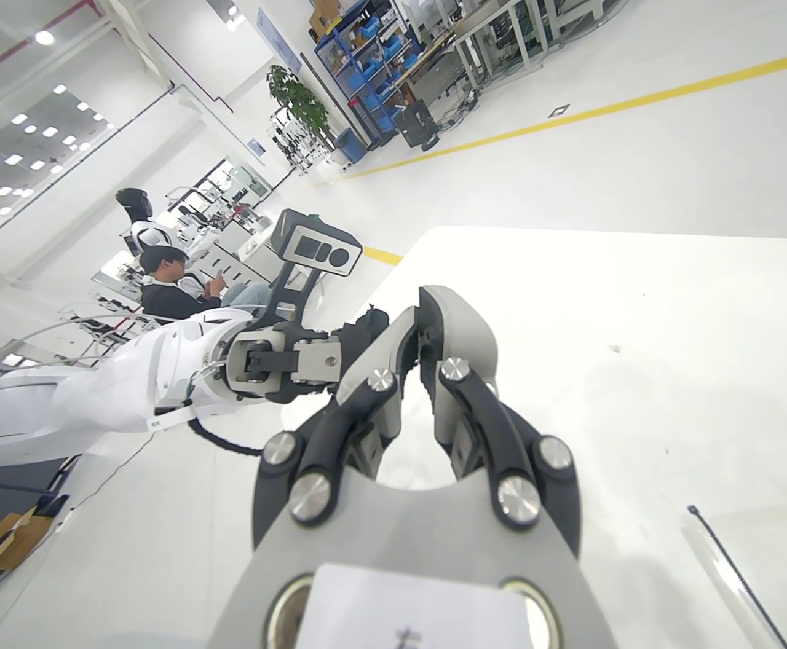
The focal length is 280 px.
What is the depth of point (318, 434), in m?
0.070
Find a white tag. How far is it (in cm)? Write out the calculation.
Position in the image: (356, 607)
Opposite edges: (307, 606), (525, 606)
Size in pixels = 525 - 307 = 218 px
True size: about 3.4 cm
Distance = focal length * true size / size in pixels = 280 * 3.4 / 218 = 4.4 cm
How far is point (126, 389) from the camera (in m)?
0.277
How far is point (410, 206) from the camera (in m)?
2.622
